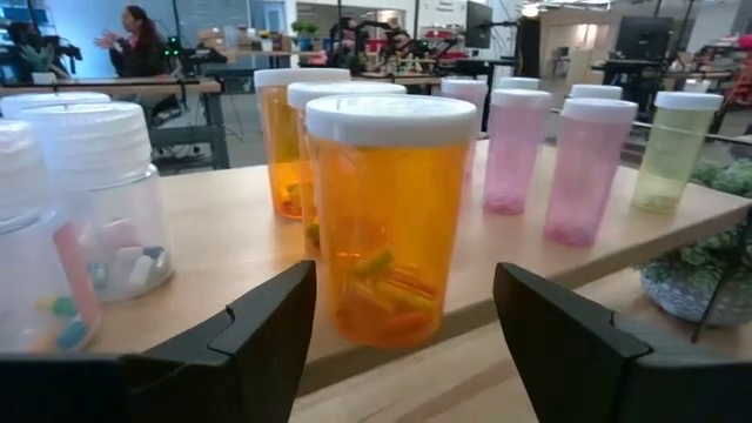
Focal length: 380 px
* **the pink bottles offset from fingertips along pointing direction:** 9.5 centimeters
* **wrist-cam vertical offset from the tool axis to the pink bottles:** up by 2.2 centimeters
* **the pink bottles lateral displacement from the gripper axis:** right by 5.8 centimeters
